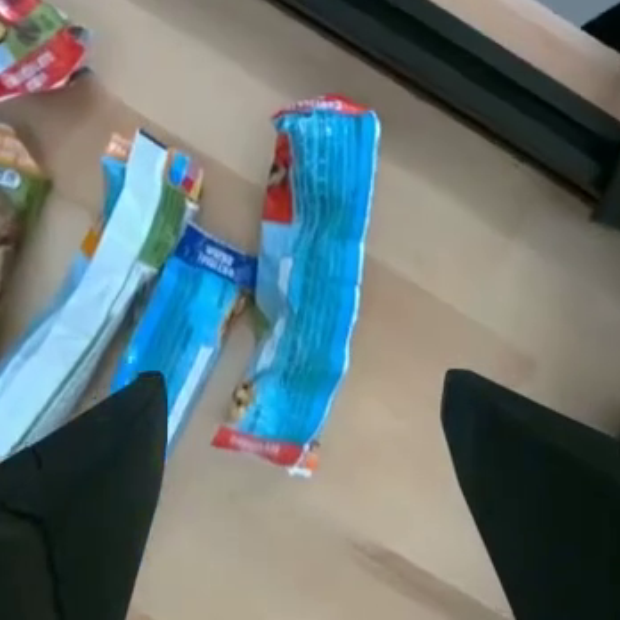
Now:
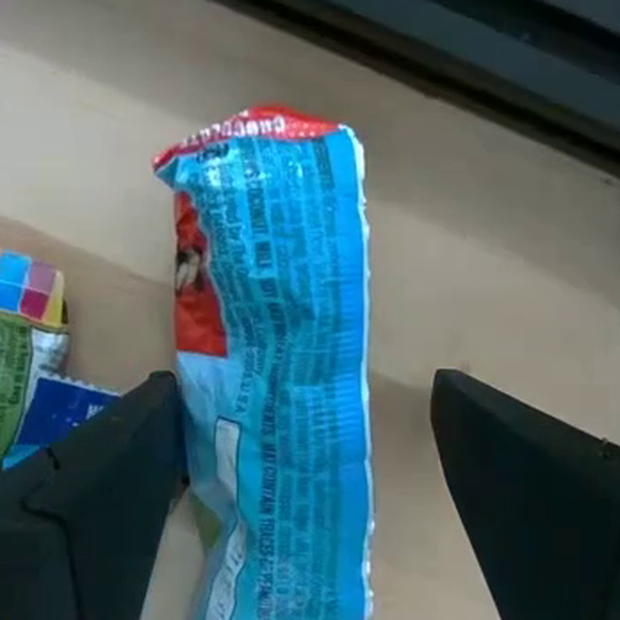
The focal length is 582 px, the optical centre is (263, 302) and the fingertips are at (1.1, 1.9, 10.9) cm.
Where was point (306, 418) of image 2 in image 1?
[330, 255]
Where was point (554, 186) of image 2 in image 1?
[485, 162]
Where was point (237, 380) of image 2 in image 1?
[296, 235]
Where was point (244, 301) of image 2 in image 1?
[307, 193]
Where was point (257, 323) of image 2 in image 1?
[312, 205]
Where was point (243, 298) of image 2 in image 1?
[307, 191]
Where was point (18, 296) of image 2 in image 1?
[181, 178]
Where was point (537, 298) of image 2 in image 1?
[464, 224]
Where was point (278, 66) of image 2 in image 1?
[342, 73]
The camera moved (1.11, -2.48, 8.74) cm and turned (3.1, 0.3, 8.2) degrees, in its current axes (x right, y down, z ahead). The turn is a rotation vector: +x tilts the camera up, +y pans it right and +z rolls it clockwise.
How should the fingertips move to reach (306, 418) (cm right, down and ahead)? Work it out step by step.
Match in image 1: (330, 255)
Lens distortion: small
Corrected for the turn = (330, 255) rotated by (-3.1, -0.3, -8.2) degrees = (322, 278)
Parallax in y = 278 - 418 = -140 px
Pixels from centre = 278 - 302 = -24 px
Depth = (focal length · move down - pixels from centre · move ahead) / parallax = (582 · (-2.48) - (-24) · 8.74) / (-140) = (-1443.36 - (-209.76)) / (-140) = -1233.6 / (-140) = 8.8 cm
Right of the camera = (x - centre x) · depth / focal length = (306 - 263) · 8.8 / 582 = 0.7 cm
Down from the camera = (y - centre y) · depth / focal length = (418 - 302) · 8.8 / 582 = 1.8 cm
Offset = (right, down, depth) - fingertips = (0.7, 1.8, 8.8) - (1.1, 1.9, 10.9) = (-0.4, -0.1, -2.1) cm
Between the fingers? yes
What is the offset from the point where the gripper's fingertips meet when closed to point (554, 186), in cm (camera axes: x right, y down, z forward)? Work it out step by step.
Match in image 1: (485, 162)
Lens distortion: small
Corrected for the turn = (485, 162) rotated by (-3.1, -0.3, -8.2) degrees = (459, 166)
Parallax in x = 459 - 554 = -95 px
Pixels from centre = 459 - 263 = 196 px
Depth = (focal length · move right - pixels from centre · move ahead) / parallax = (582 · 1.11 - 196 · 8.74) / (-95) = (646.02 - 1713.04) / (-95) = -1067.02 / (-95) = 11.2 cm
Right of the camera = (x - centre x) · depth / focal length = (554 - 263) · 11.2 / 582 = 5.6 cm
Down from the camera = (y - centre y) · depth / focal length = (186 - 302) · 11.2 / 582 = -2.2 cm
Offset = (right, down, depth) - fingertips = (5.6, -2.2, 11.2) - (1.1, 1.9, 10.9) = (4.5, -4.1, 0.3) cm
Between the fingers? no
